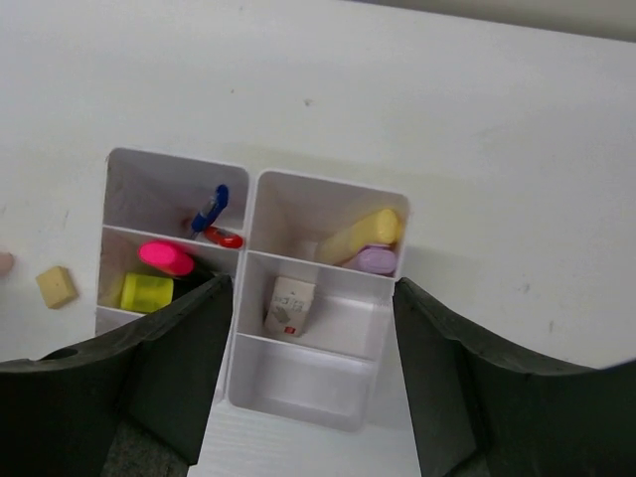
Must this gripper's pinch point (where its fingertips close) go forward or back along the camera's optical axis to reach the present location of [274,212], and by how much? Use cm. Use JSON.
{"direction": "forward", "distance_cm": 12.8}

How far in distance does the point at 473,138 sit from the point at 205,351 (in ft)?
1.165

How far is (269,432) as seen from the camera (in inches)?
12.41

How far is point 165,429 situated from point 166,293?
0.700 feet

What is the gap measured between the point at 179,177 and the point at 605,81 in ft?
1.442

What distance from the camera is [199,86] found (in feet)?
1.360

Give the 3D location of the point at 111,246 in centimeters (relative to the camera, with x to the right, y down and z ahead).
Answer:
(-14.4, 0.8, 25.9)

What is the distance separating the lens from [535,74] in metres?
0.413

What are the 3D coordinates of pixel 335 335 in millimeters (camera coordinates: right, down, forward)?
(7, 85, 334)

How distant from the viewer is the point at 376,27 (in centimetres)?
43.4

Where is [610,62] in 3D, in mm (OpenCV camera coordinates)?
(307, -187, 417)

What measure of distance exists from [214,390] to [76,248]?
0.312 m

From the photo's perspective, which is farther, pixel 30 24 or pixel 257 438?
pixel 30 24

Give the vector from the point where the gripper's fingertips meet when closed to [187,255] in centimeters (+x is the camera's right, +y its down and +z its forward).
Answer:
(-9.0, -0.5, 11.8)

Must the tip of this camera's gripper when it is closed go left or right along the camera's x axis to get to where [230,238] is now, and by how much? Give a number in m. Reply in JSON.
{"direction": "left", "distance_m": 0.053}

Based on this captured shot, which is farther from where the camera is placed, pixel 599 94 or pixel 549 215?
pixel 599 94

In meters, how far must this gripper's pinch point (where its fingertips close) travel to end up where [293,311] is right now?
0.160

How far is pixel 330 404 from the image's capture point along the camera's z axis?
0.318m

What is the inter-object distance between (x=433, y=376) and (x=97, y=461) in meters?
0.071

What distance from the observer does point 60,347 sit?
0.338 meters

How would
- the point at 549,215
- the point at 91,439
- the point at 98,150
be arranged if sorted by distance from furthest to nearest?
the point at 98,150 → the point at 549,215 → the point at 91,439

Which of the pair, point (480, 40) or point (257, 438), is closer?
point (257, 438)

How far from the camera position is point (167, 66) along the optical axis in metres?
0.423

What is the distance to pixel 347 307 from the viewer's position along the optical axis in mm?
340

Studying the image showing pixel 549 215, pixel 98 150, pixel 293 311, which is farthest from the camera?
pixel 98 150

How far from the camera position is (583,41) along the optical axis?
16.72 inches

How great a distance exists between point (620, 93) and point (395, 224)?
0.342 metres
